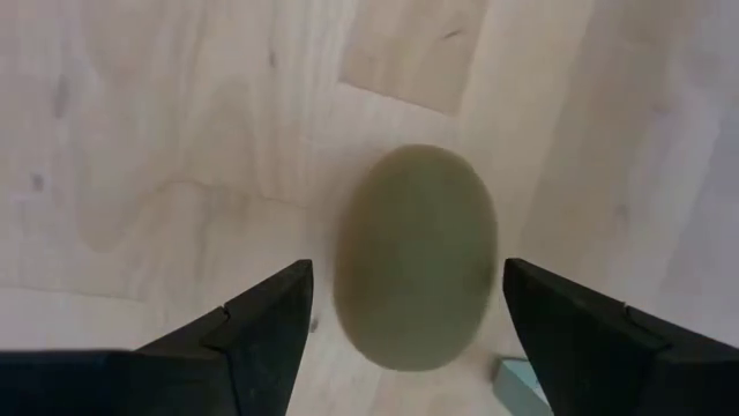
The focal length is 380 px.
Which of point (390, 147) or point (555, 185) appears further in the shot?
point (555, 185)

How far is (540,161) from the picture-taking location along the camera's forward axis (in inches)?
6.29

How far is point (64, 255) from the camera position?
0.385ft

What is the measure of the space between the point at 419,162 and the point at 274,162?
53 millimetres

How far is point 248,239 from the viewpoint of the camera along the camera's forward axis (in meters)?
0.13

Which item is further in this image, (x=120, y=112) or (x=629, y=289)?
(x=629, y=289)

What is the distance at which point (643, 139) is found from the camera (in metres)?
0.17

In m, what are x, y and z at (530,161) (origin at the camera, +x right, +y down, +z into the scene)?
(0.067, -0.021, 0.158)

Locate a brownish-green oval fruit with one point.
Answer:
(417, 254)

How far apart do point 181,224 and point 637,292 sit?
214mm

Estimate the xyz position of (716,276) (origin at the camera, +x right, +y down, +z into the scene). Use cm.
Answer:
(19.0, 3.6, 20.4)

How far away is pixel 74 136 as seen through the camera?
11.2cm

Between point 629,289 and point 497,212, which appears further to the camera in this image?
point 629,289

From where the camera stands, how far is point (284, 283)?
0.285 feet

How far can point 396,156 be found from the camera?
140 millimetres

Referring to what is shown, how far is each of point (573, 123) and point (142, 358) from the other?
0.17 metres

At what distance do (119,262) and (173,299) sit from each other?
2.1 cm

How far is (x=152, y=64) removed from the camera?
0.11 metres
